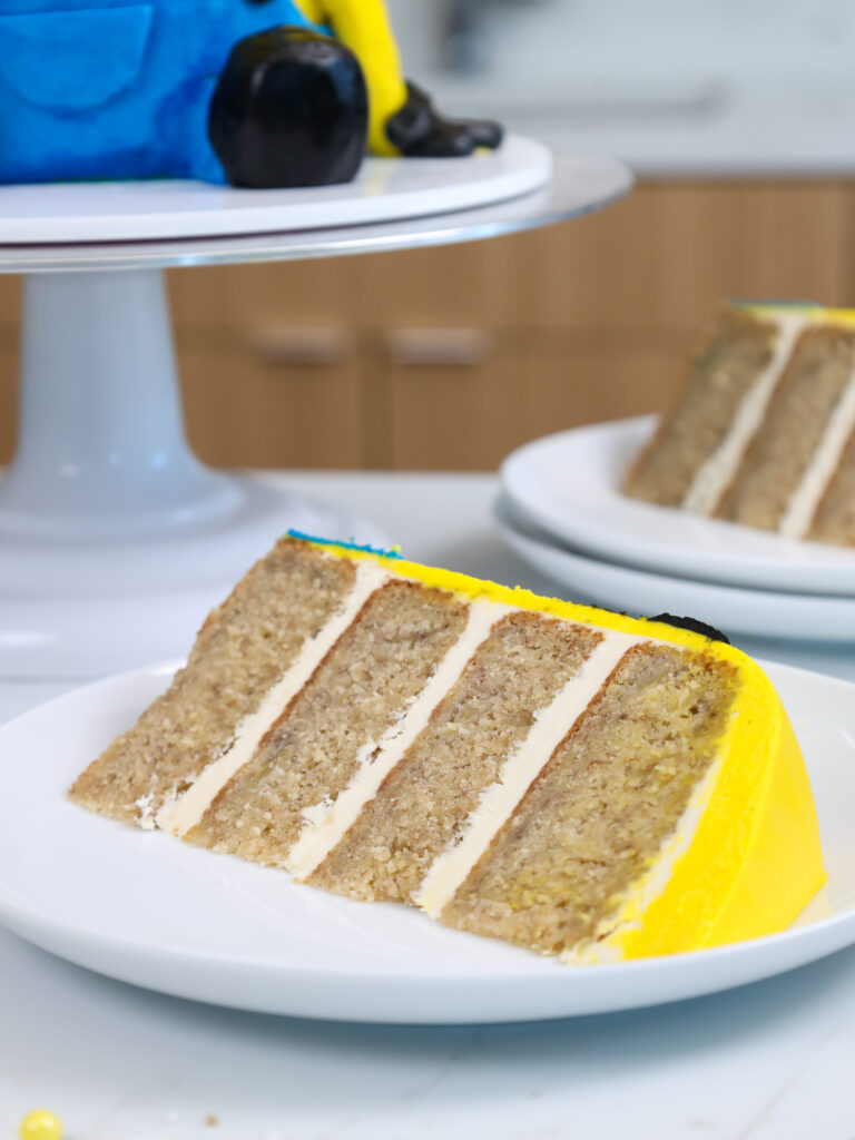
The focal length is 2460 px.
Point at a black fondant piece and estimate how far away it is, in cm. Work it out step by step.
Position in the image: (290, 110)
Edges: (256, 188), (323, 36)
Apparent size = √((323 − 256)² + (188 − 36)²) = 166 px
Actual size ≈ 4.7 cm
Depth = focal length × actual size ÷ apparent size = 2460 × 4.7 ÷ 166 = 69.7 cm
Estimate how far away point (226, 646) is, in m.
0.638
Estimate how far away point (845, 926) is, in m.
0.517
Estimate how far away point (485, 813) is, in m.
0.576
